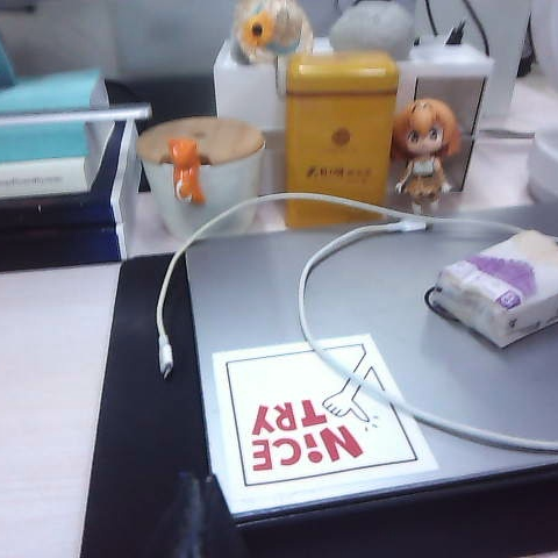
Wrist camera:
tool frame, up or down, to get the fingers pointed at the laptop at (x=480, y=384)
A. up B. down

B

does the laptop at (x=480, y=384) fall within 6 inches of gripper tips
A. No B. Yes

A

